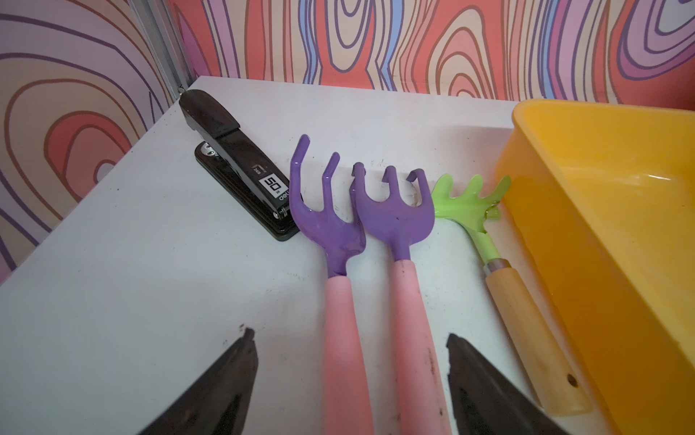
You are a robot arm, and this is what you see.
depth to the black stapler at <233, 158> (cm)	19.5
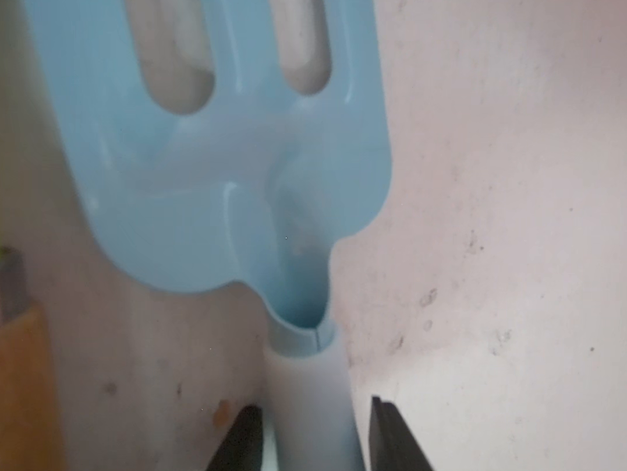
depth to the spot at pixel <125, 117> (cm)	6.5
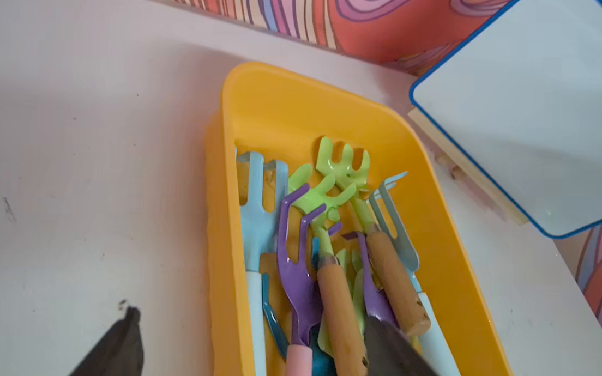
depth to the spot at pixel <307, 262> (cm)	31.3
